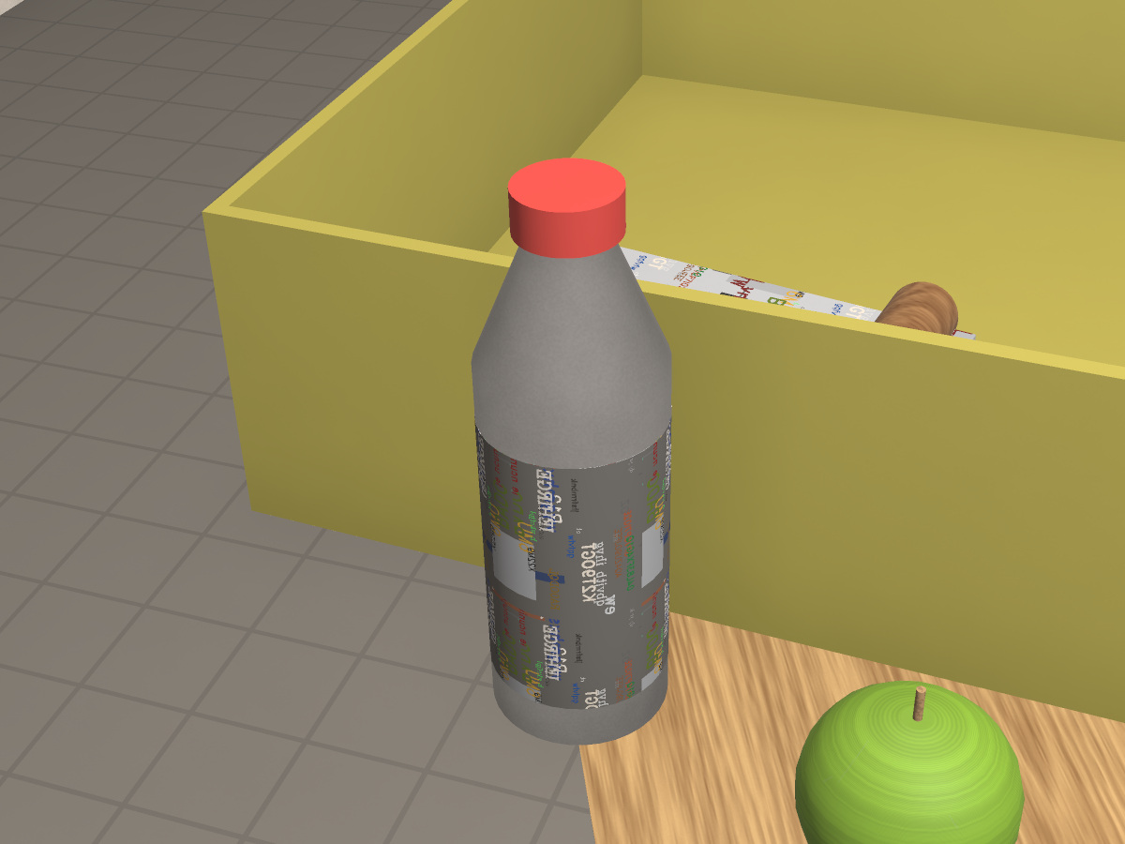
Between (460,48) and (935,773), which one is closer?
(935,773)

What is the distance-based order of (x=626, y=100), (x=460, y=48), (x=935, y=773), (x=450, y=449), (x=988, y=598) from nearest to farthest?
(x=935, y=773) → (x=988, y=598) → (x=450, y=449) → (x=460, y=48) → (x=626, y=100)

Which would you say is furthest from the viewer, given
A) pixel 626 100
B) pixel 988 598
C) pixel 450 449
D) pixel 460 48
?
pixel 626 100

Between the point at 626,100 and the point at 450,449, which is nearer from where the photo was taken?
the point at 450,449

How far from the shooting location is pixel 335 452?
57.8cm

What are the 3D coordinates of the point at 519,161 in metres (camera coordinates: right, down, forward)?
(-0.019, -0.117, 0.766)

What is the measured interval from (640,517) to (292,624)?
0.147 m

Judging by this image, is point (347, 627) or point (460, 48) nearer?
point (347, 627)

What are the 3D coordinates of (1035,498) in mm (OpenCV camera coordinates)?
(133, 22, 481)

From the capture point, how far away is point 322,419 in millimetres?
571

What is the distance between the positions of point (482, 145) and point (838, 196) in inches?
6.81

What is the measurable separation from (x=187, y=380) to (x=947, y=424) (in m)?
0.327

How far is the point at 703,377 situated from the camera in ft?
1.647

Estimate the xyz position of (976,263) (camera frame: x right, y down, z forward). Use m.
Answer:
(0.177, -0.068, 0.733)

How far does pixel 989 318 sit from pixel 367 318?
0.930 ft

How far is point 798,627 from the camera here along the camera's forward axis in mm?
542

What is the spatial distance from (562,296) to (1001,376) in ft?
0.407

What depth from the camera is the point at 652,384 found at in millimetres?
450

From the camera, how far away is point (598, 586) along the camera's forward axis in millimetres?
476

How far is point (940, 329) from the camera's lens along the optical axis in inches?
23.45

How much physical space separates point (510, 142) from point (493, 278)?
0.830 ft

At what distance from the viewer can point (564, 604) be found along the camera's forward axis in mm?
480

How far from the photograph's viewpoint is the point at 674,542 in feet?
1.778
